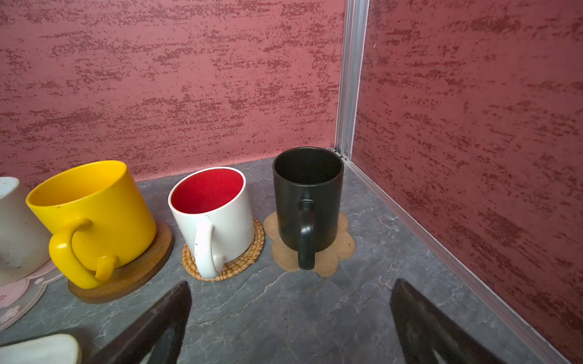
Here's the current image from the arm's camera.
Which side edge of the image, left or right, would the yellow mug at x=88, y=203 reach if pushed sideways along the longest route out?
right
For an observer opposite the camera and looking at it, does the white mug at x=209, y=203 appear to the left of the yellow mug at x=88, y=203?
yes
